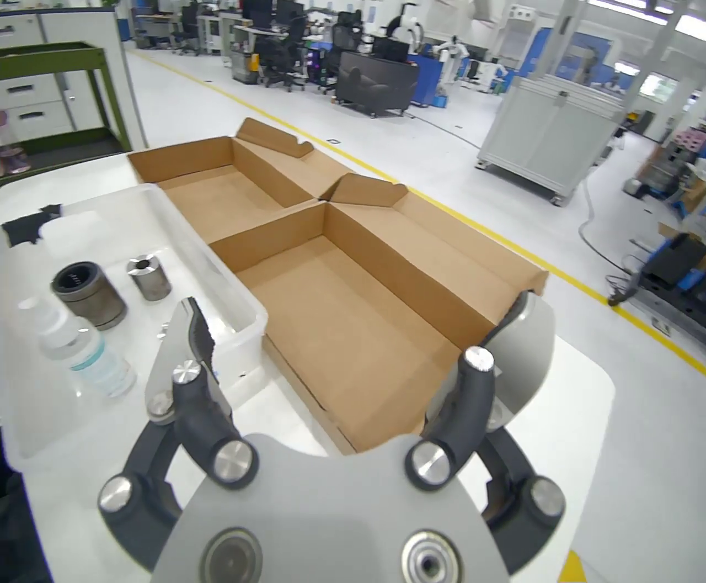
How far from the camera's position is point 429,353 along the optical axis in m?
0.357

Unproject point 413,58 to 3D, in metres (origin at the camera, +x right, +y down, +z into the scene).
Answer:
(1.041, -3.264, 3.655)

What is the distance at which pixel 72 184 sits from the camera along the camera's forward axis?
0.510m

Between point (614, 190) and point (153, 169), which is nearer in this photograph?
point (153, 169)

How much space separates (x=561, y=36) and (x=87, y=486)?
3.455m

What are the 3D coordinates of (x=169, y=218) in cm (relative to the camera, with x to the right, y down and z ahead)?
(-23.9, -8.8, 35.9)

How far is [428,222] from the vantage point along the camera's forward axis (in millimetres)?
567

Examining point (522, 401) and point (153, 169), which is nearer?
point (522, 401)

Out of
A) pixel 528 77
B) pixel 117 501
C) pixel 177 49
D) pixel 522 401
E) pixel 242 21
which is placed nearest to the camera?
pixel 117 501

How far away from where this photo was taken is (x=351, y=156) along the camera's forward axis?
2400mm

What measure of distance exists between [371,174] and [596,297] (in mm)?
1772

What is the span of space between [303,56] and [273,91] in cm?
94.8

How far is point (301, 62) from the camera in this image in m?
4.083

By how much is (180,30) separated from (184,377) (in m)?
7.068

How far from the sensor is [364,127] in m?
3.164

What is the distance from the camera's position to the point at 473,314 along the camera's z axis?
1.091 ft

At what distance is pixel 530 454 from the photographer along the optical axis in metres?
0.287
